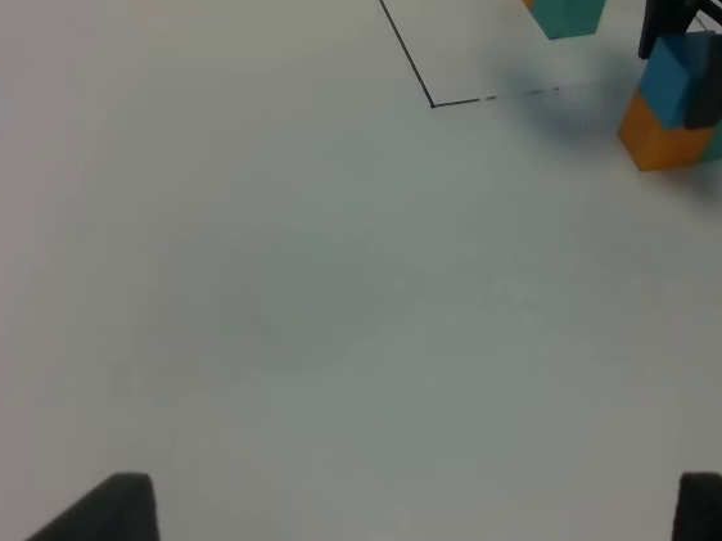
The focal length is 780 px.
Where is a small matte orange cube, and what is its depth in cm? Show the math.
Position in the image: (655, 147)
Edges: (623, 122), (698, 160)
Size in the image = sqrt((698 - 623)^2 + (160 - 122)^2) = 84 px
Real size ≈ 5.3 cm
Depth = focal length * real size / size in the image = 780 * 5.3 / 84 = 49.2 cm
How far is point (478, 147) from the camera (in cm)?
50.6
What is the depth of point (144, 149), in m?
0.476
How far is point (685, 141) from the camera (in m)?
0.488
